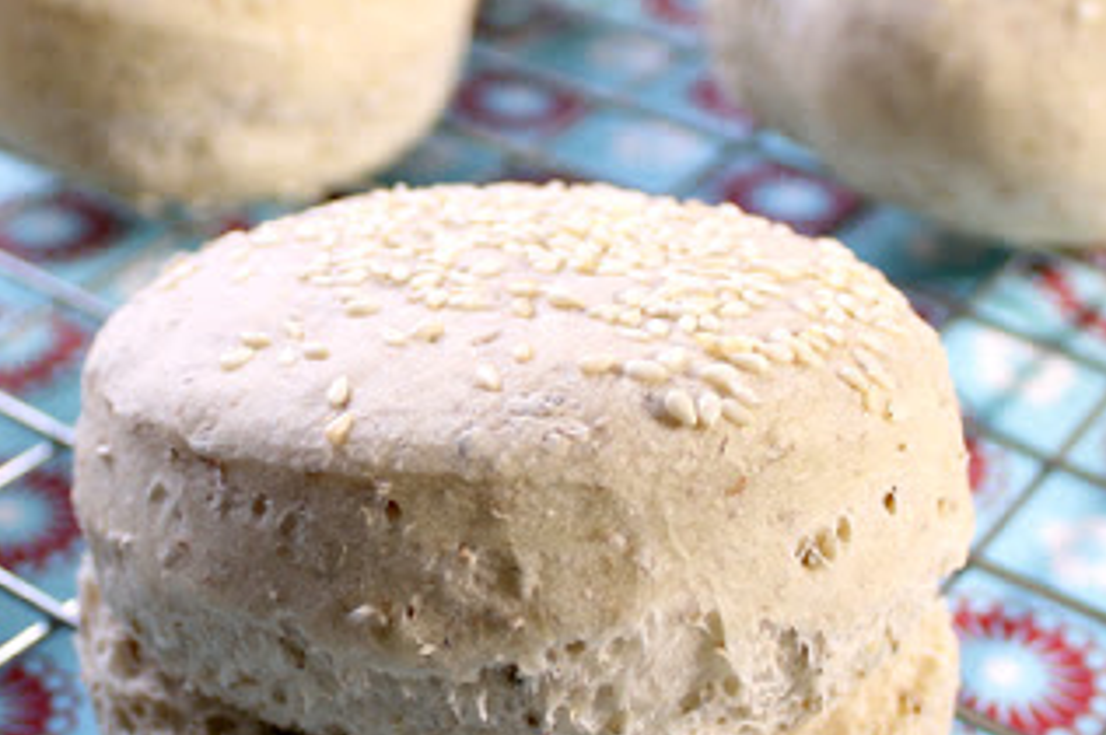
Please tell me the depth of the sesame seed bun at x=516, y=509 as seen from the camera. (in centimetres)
29.2cm
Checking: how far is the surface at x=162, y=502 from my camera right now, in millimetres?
308mm
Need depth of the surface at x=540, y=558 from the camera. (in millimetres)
291mm
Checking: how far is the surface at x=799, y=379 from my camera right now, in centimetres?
30.5cm
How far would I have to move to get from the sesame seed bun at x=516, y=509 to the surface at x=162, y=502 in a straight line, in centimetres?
3.8cm
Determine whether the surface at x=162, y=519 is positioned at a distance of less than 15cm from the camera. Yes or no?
no
